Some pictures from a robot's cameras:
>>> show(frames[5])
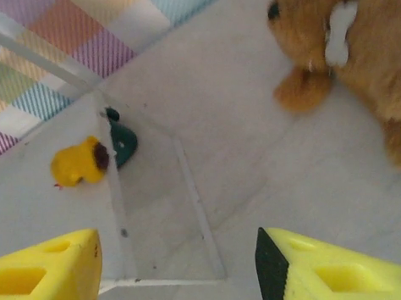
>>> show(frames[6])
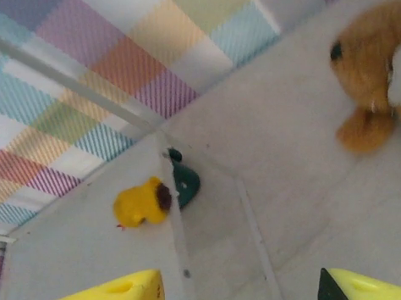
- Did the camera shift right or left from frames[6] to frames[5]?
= right
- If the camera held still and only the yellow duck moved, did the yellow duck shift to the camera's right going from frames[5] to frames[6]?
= yes
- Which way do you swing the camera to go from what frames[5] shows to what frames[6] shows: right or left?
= left
